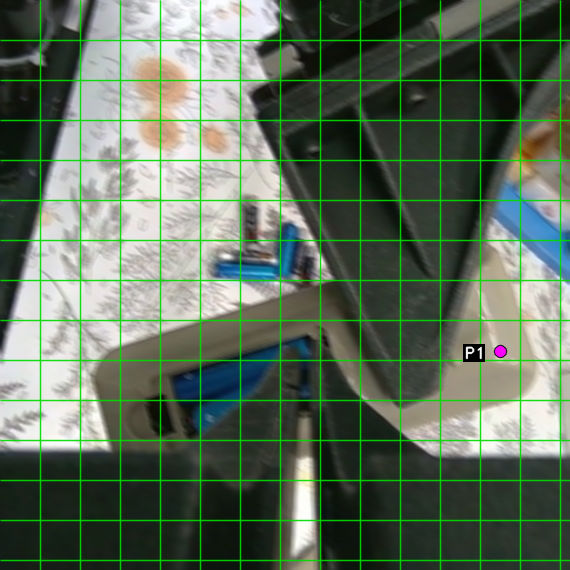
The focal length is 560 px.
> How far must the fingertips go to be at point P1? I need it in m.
0.054 metres
